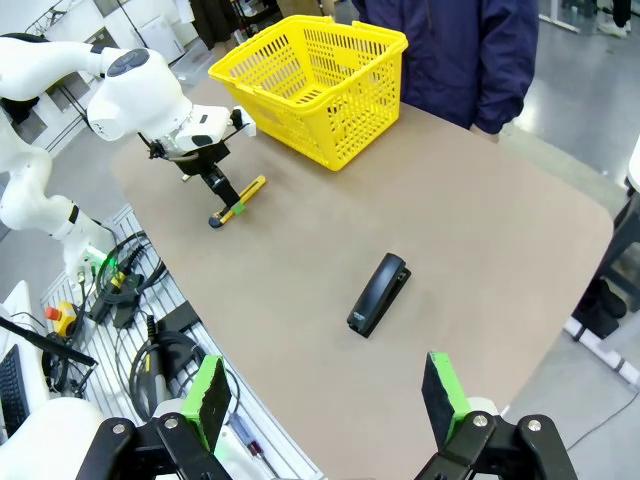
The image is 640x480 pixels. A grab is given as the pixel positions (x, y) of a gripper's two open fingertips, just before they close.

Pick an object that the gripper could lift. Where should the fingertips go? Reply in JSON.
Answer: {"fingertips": [[363, 281], [399, 303]]}

